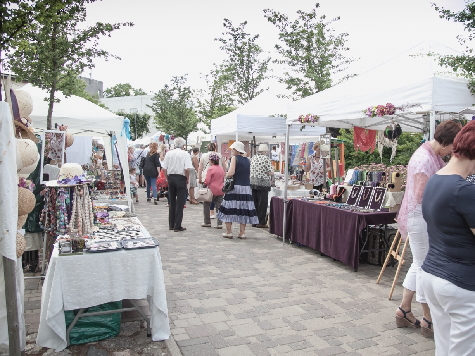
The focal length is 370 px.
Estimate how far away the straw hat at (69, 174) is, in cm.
310.4
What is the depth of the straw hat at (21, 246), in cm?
269.9
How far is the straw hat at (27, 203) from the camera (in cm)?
284.4
